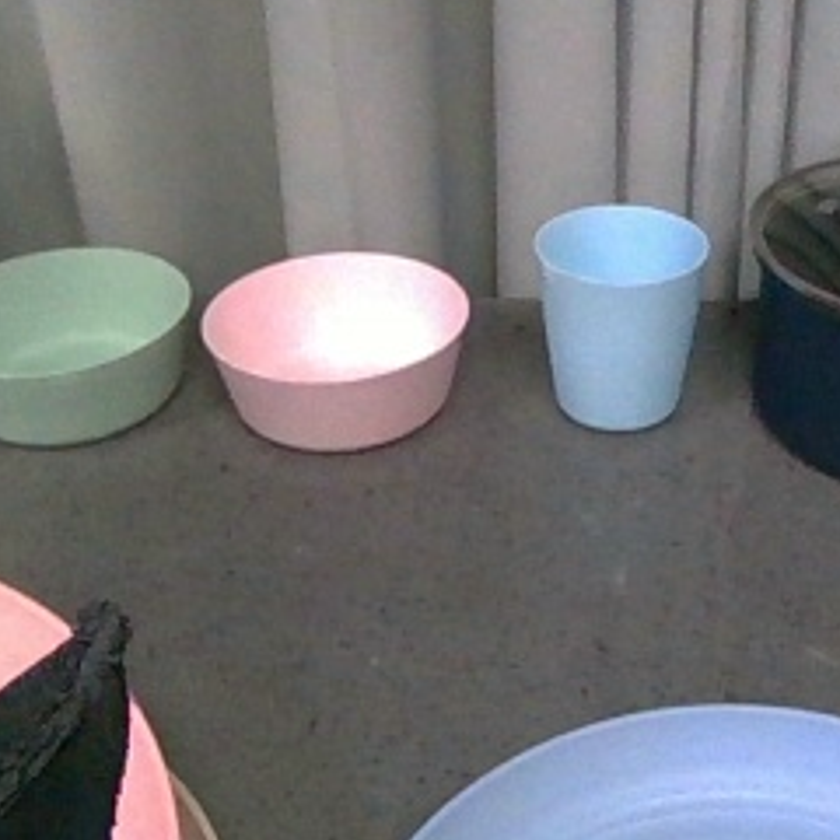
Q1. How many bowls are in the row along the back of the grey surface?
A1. two

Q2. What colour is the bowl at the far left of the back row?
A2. light green

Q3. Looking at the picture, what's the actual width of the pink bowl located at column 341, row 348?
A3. approx. 11.1cm

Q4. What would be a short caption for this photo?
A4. Pastel tableware on a grey surface

